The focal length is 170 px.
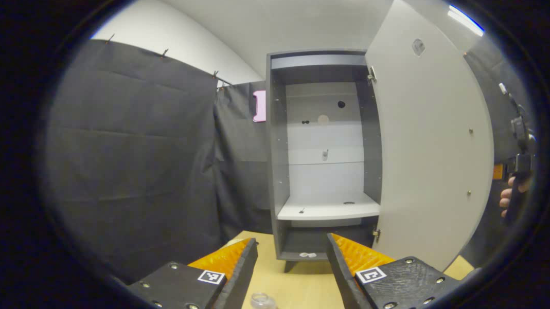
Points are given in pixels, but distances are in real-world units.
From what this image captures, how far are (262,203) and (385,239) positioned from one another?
89.6 centimetres

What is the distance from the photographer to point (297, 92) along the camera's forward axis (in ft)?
2.527

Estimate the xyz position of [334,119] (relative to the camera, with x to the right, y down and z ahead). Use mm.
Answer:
(285, -193, 735)

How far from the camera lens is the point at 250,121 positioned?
131.5 cm

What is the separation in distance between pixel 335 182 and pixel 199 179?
0.907 meters

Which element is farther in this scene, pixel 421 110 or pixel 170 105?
pixel 170 105

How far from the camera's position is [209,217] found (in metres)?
1.087

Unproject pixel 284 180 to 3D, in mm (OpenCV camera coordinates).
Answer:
(39, 119, 659)

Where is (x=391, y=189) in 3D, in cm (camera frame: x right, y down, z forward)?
(34.0, 12.2, 38.5)

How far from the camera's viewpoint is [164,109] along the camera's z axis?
0.885 metres

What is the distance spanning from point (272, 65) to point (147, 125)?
2.730ft

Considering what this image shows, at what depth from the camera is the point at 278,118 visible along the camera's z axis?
587 millimetres

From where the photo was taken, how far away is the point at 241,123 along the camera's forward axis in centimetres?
130.9

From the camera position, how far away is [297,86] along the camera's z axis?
0.769 m

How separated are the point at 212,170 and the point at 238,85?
35.87 inches

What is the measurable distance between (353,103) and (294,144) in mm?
379

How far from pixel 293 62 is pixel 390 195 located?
0.602 m

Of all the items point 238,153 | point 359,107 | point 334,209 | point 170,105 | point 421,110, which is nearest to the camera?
point 421,110

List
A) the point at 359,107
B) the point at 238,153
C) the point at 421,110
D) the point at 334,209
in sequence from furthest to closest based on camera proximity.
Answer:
the point at 238,153 → the point at 359,107 → the point at 334,209 → the point at 421,110

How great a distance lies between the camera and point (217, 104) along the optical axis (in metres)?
1.343

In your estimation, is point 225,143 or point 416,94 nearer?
point 416,94

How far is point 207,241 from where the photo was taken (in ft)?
3.290
